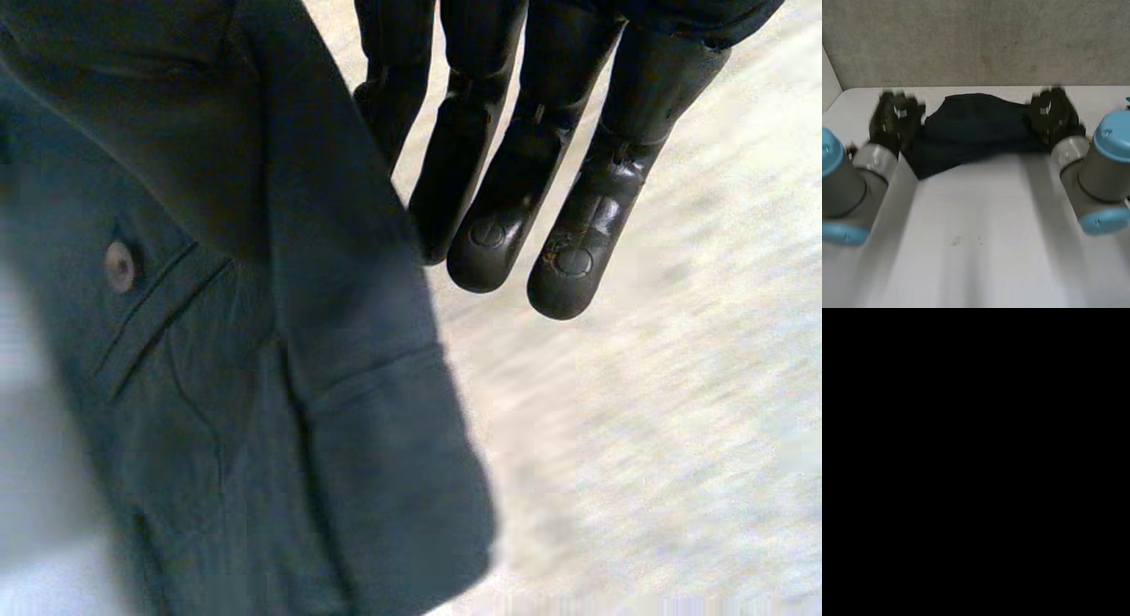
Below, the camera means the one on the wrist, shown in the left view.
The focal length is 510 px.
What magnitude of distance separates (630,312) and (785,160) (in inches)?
8.78

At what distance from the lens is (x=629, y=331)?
54.6 centimetres

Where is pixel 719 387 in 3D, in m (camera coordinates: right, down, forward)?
(0.326, 0.088, 0.522)

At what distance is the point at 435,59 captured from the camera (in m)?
0.620

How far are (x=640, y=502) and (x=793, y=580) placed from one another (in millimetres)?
151

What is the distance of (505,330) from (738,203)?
0.281m

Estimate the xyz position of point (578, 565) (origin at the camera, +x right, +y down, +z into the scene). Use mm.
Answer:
(184, 280, 537)

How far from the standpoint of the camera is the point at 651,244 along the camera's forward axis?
0.549m

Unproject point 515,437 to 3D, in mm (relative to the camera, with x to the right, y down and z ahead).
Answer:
(121, 149, 564)

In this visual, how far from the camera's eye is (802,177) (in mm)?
522

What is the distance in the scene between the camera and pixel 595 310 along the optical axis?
1.824 ft

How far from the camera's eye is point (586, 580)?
0.534 metres

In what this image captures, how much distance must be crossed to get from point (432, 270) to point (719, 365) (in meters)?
0.324

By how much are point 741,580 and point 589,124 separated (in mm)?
501

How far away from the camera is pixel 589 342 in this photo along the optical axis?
0.555 metres

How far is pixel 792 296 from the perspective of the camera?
1.687 feet

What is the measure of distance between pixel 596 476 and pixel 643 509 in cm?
5.5

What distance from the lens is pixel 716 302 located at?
530mm
